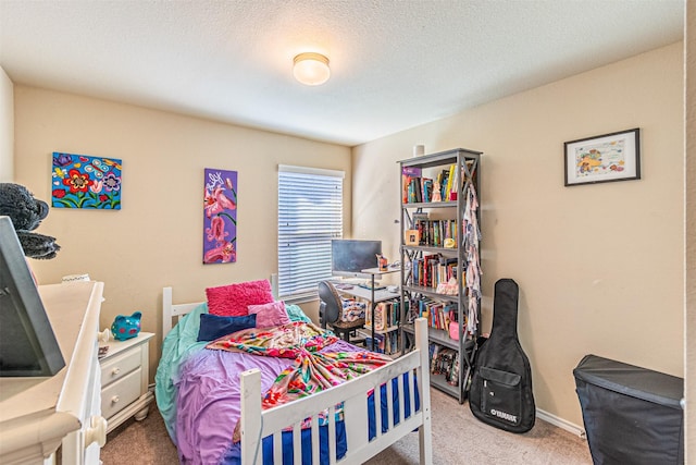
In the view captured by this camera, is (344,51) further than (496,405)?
No

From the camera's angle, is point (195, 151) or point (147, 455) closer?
point (147, 455)

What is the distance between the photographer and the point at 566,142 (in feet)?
7.33

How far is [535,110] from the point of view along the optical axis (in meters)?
2.39

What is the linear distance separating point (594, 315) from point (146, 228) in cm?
354

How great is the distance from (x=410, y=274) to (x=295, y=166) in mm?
1794

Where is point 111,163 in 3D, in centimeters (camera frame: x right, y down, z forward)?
(-193, -56, 256)

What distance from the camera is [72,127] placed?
7.95 ft

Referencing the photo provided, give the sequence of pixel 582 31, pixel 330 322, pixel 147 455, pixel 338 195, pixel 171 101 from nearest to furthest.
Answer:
pixel 582 31 → pixel 147 455 → pixel 171 101 → pixel 330 322 → pixel 338 195

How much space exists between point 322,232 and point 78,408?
3.55 metres

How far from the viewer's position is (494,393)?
7.52ft

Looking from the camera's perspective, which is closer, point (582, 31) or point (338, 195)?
point (582, 31)

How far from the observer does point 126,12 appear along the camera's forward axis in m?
1.51

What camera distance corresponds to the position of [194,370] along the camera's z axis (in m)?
2.03

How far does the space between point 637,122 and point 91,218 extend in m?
3.91

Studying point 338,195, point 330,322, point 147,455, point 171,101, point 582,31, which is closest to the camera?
point 582,31

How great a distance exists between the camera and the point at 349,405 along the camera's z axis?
1.52 meters

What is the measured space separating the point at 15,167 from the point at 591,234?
4061mm

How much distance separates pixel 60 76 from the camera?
7.06 ft

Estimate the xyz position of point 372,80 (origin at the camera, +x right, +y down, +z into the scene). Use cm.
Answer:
(17, -108, 223)

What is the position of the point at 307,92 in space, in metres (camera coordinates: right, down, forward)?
(-0.31, -1.08, 2.42)

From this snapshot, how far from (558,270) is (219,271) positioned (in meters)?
2.95

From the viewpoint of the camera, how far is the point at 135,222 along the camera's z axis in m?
2.70
